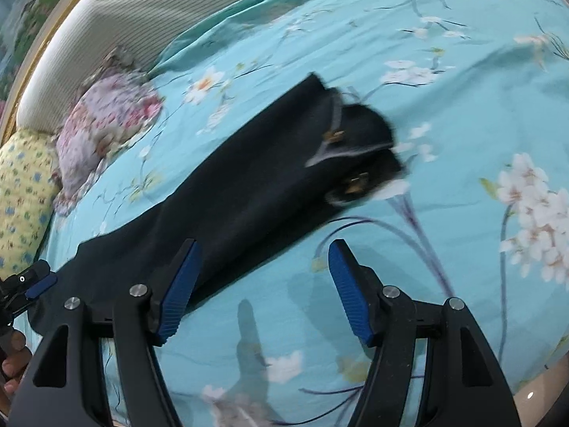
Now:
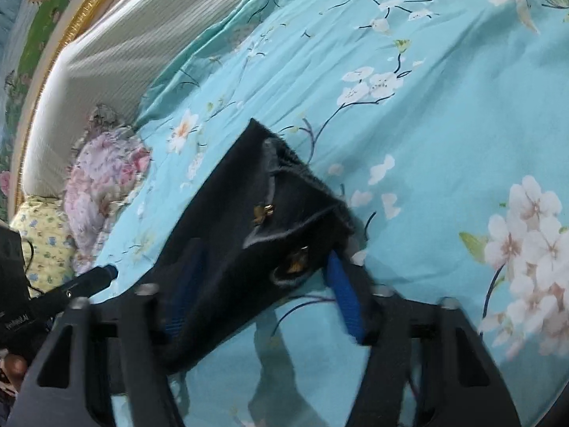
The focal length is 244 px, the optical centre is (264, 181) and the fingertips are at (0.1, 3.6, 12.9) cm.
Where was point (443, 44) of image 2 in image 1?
[473, 58]
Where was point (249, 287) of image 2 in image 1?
[304, 203]
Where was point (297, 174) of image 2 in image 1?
[370, 109]
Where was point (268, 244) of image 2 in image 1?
[339, 160]
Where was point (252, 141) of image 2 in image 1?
[309, 90]
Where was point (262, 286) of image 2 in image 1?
[316, 207]
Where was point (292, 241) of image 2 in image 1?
[356, 161]
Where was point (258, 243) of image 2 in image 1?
[330, 159]
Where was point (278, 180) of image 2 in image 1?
[348, 115]
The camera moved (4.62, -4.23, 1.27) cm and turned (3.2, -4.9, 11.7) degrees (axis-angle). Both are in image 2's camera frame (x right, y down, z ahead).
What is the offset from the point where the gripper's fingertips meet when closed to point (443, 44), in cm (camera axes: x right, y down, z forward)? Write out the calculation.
Same point in image 1: (473, 58)
Lens distortion: too large to triangulate
Depth ≈ 11.4 cm
Right of the camera ≈ 12.4 cm
Down from the camera ≈ -9.5 cm
From the fingertips = (right, down, depth) − fingertips = (12.4, -9.5, 11.4) − (0.1, 3.6, 12.9) = (12.3, -13.1, -1.5) cm
Between the fingers? no
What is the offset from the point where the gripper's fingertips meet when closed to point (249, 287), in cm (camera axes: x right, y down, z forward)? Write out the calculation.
Same point in image 1: (304, 203)
Lens distortion: small
With the camera's turn undone = (304, 203) rotated by (-3.2, 4.9, -11.7) degrees = (331, 206)
Disparity in x = 331 − 249 = 82 px
Pixels from centre = 331 − 264 = 67 px
Depth = (focal length × move right − pixels from centre × move ahead) / disparity = (244 × 4.62 − 67 × 1.27) / 82 = (1127.28 − 85.09) / 82 = 1042.19 / 82 = 12.7 cm
Right of the camera ≈ -0.8 cm
Down from the camera ≈ 5.9 cm
From the fingertips = (right, down, depth) − fingertips = (-0.8, 5.9, 12.7) − (0.1, 3.6, 12.9) = (-0.9, 2.3, -0.2) cm
Between the fingers? no
